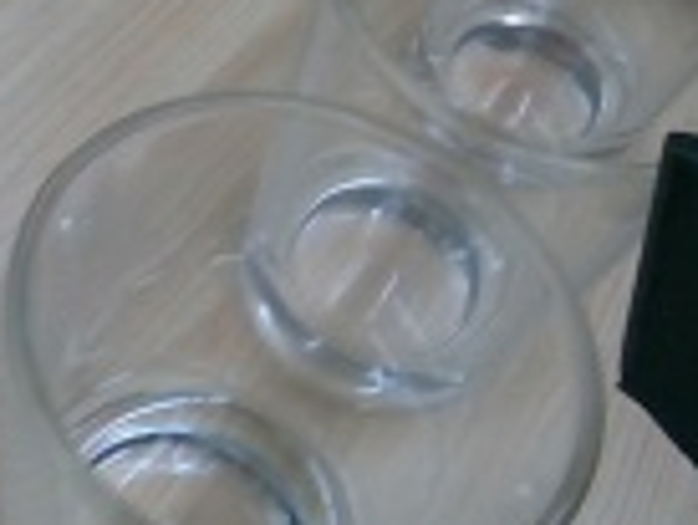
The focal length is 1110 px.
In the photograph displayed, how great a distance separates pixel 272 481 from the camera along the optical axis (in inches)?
8.39

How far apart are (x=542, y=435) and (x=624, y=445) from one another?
10.5 centimetres

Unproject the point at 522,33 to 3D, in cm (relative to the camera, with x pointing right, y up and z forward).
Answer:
(3.3, 4.6, 23.0)

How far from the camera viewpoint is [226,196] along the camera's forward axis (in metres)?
0.182

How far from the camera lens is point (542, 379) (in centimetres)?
15.7

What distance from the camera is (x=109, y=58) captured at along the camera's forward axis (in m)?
0.268

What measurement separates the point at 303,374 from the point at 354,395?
12mm

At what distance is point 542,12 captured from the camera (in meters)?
0.227

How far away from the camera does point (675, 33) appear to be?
212 millimetres

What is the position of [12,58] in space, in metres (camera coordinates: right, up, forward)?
(-0.082, 0.050, 0.258)

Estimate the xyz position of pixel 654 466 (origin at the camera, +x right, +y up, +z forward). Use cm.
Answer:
(6.1, -4.2, 24.8)

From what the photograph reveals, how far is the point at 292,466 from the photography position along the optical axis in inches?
8.49

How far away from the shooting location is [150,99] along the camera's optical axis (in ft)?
0.867

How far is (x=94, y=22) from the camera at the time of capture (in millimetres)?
274
